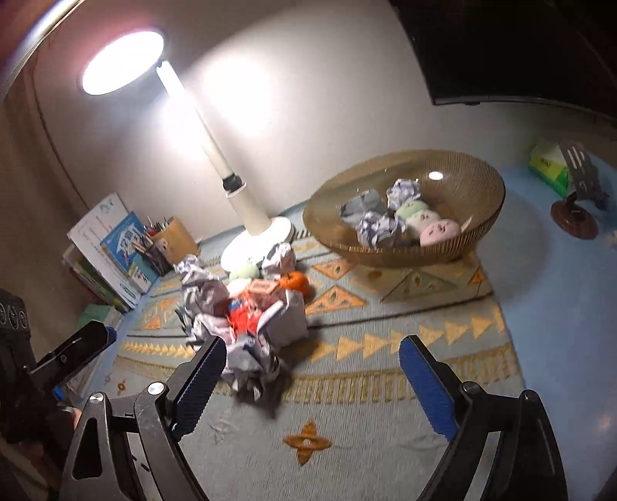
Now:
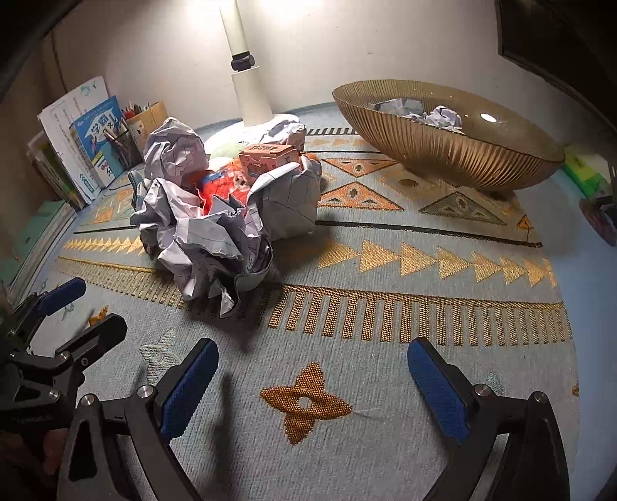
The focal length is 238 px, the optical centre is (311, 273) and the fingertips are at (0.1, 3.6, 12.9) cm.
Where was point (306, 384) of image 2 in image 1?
[307, 432]
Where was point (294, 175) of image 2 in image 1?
[281, 311]
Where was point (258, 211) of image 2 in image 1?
[265, 338]
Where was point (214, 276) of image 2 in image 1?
[248, 378]
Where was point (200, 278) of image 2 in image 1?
[240, 381]
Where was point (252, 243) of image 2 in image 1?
[265, 358]
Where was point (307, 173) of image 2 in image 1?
[290, 307]
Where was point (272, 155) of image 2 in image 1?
[267, 294]
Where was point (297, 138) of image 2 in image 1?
[287, 259]
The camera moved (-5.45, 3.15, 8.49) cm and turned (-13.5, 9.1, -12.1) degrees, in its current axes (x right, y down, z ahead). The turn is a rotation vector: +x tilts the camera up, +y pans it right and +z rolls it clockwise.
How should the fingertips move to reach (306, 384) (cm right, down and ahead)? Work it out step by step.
In image 1: (307, 432)
Lens distortion: too large to triangulate
Depth ≈ 11.0 cm
Right of the camera ≈ -0.3 cm
Down from the camera ≈ 5.5 cm
From the fingertips = (right, down, depth) − fingertips = (-0.3, 5.5, 11.0) − (0.1, 3.6, 12.9) = (-0.4, 1.9, -1.9) cm
Between the fingers? maybe
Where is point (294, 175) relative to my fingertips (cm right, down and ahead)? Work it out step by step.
In image 1: (281, 311)
Lens distortion: too large to triangulate
Depth ≈ 13.1 cm
Right of the camera ≈ -1.0 cm
Down from the camera ≈ -5.8 cm
From the fingertips = (right, down, depth) − fingertips = (-1.0, -5.8, 13.1) − (0.1, 3.6, 12.9) = (-1.1, -9.4, 0.2) cm
Between the fingers? no
